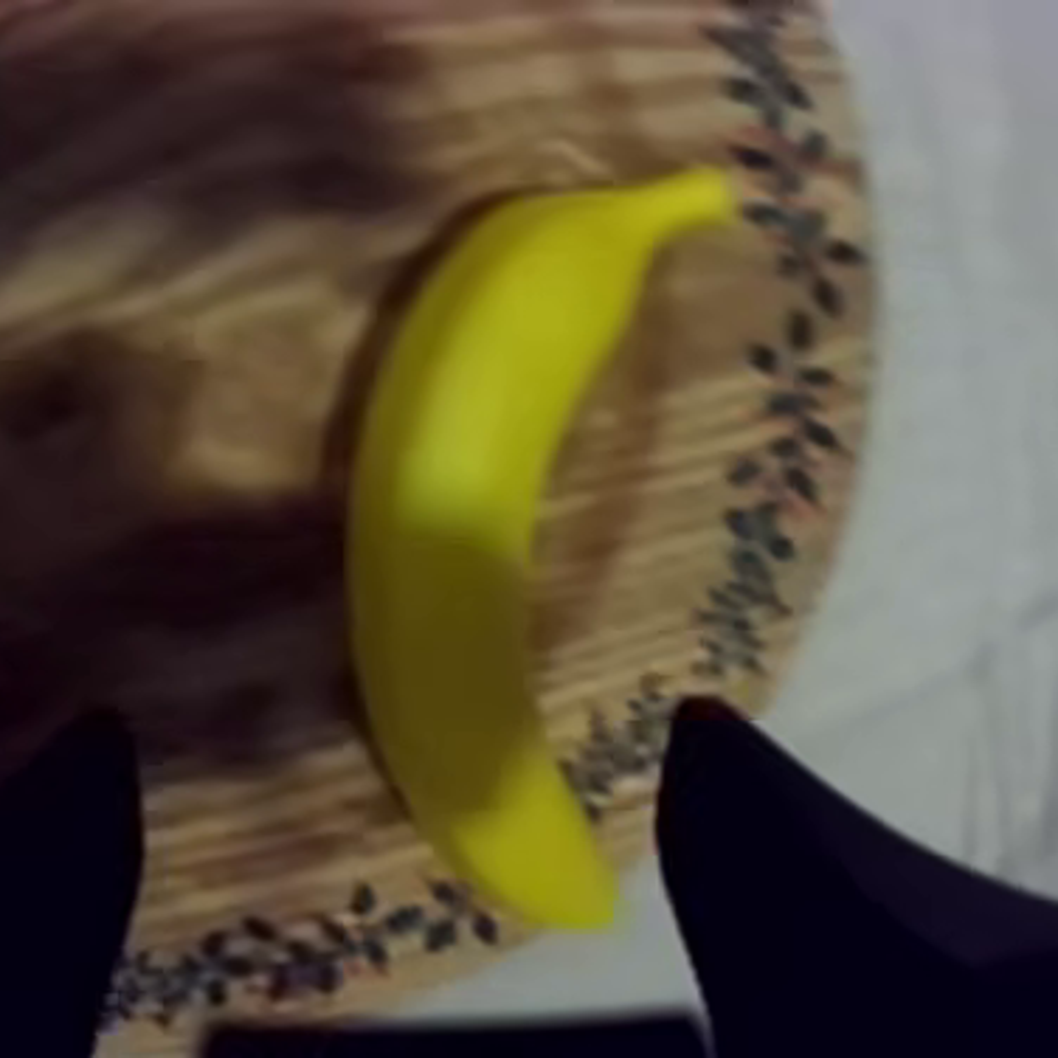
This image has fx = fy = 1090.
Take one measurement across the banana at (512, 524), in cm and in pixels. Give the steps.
True size: about 12.6 cm
Edge pixels: (454, 867), (569, 195)
Size in pixels = sqrt((569 - 454)^2 + (867 - 195)^2) = 682 px
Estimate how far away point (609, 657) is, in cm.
22.6
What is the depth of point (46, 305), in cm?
19.4
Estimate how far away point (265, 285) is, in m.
0.200
